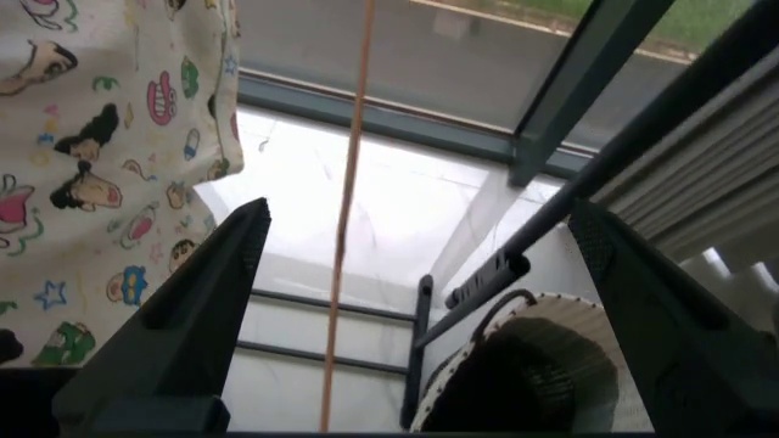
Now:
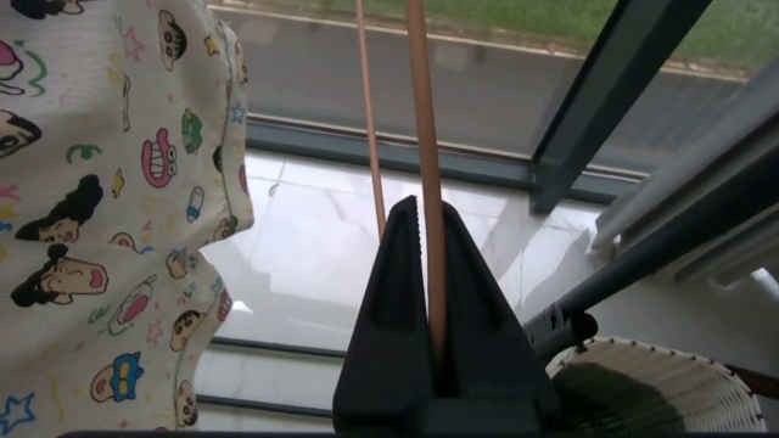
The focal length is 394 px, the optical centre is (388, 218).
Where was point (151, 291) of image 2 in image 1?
[154, 216]
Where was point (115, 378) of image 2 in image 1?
[124, 285]
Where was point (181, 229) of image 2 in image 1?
[180, 165]
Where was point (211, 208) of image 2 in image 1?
[205, 150]
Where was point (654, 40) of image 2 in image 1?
[629, 26]
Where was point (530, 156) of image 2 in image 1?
[512, 130]
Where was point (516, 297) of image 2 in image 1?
hidden
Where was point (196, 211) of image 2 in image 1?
[192, 150]
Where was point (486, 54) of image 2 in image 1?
[481, 27]
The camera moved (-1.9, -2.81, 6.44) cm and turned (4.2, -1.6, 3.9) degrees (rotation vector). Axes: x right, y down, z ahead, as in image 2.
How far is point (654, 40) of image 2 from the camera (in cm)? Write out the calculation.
In image 1: (629, 26)
Lens distortion: small
With the camera's turn undone = (629, 26) rotated by (-4.2, 1.6, -3.9) degrees = (623, 42)
Shift in x = 623 − 654 = -31 px
Pixels from centre = 623 − 388 = 235 px
Depth = (focal length × move right − pixels from centre × move ahead) ÷ shift = (394 × (-1.9) − 235 × 6.44) ÷ (-31) = (-748.6 − 1513.4) ÷ (-31) = -2262 ÷ (-31) = 73.0 cm
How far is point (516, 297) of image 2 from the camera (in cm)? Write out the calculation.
In image 1: hidden, so can't triangulate
Depth by eye ≈ 116.7 cm
